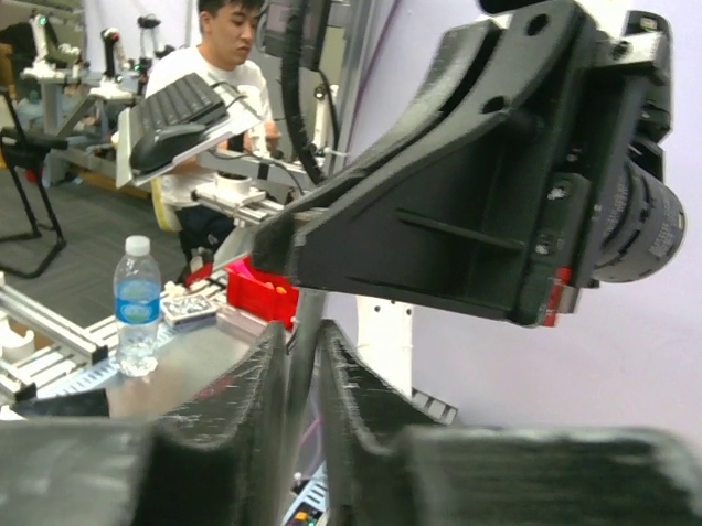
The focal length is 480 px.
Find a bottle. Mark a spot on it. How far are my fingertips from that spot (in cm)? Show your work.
Where the fingertips would meet: at (303, 330), depth ≈ 14.9 cm
Bottle: at (138, 288), depth ≈ 67.0 cm
Ahead = object depth - fingertip depth = 67.0 - 14.9 = 52.1 cm
Right of the fingertips ≈ -24.6 cm
Down from the fingertips ≈ 1.3 cm
Straight-line distance = sqrt(ahead^2 + right^2 + down^2) = sqrt(52.1^2 + (-24.6)^2 + 1.3^2) = 57.6 cm
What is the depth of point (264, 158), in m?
0.78
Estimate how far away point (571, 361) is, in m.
0.68
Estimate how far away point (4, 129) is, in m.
2.41
